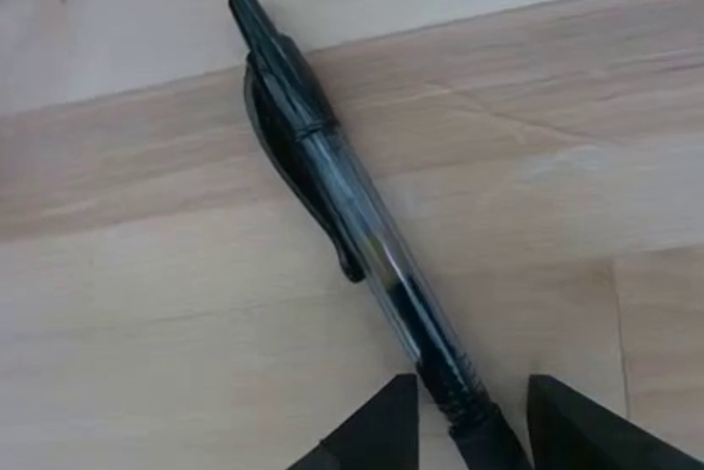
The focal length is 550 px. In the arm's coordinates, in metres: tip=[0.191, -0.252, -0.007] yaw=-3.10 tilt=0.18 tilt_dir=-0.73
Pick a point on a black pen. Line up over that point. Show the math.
Black pen: pixel (290, 112)
Spot straight below the gripper: (475, 401)
Gap right in the picture ≈ -0.035 m
Gap up in the picture ≈ 0.055 m
Picture right, in the arm's axes = (cos(yaw), sin(yaw)) = (cos(-3.10), sin(-3.10)) = (-0.999, -0.042)
Picture up, in the arm's axes = (-sin(yaw), cos(yaw)) = (0.042, -0.999)
Move = gap right × picture right + gap up × picture up = -0.035 × (-0.999, -0.042) + 0.055 × (0.042, -0.999) = (0.037, -0.053) m
Goal = tip + move = (0.191, -0.252) + (0.037, -0.053) = (0.228, -0.305) m
Length of the move = √(0.037² + (-0.053)²) = 0.065 m
Lined up before the move (within 0.02 m)? 0.065 ≥ 0.02, so no
